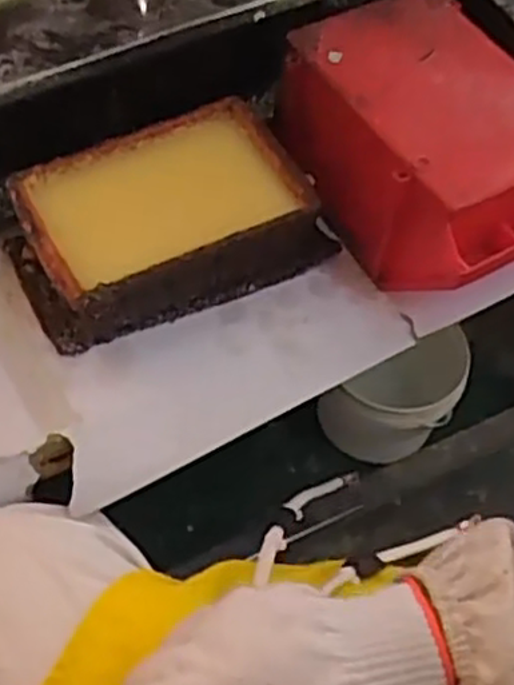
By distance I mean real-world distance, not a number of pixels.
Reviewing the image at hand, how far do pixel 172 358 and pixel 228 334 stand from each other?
0.046m

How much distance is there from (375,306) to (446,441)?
2.418 ft

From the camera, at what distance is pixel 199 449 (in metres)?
0.602

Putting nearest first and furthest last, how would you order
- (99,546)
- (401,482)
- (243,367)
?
(99,546) < (243,367) < (401,482)

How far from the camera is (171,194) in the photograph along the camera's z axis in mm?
664

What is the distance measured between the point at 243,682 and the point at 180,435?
0.250m

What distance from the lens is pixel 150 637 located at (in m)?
0.509

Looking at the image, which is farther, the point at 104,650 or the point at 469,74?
the point at 469,74

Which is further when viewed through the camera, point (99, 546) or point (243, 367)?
point (243, 367)

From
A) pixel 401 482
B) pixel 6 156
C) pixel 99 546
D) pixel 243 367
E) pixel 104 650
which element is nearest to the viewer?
pixel 104 650

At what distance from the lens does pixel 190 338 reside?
2.099 feet

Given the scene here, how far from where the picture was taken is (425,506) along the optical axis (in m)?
1.466

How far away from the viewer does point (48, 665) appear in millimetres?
491

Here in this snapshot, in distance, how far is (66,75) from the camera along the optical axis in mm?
674

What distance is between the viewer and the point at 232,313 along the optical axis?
0.656 meters

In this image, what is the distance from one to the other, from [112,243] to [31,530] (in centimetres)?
23.1

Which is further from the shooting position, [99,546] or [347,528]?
[347,528]

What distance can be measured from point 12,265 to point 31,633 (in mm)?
284

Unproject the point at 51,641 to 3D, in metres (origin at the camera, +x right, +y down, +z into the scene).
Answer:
(-0.120, 0.174, 0.499)

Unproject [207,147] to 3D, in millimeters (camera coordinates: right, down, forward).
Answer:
(-39, -150, 667)

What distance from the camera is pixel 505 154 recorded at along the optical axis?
0.622 metres

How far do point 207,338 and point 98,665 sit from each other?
247mm

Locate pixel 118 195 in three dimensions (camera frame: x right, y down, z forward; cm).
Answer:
(-10.7, -11.3, 65.7)
